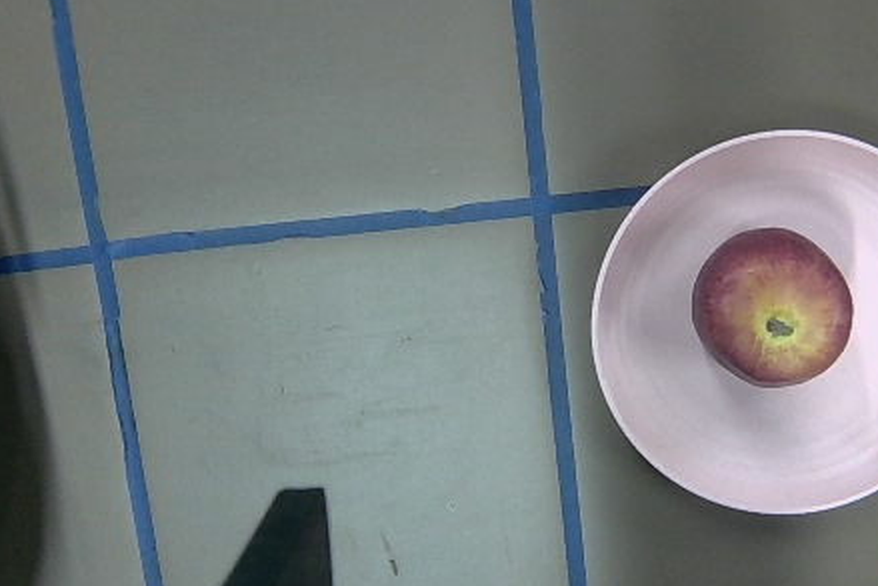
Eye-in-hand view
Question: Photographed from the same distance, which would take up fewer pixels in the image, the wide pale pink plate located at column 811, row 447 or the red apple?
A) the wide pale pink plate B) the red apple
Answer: B

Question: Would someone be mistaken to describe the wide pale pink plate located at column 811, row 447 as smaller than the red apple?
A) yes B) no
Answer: A

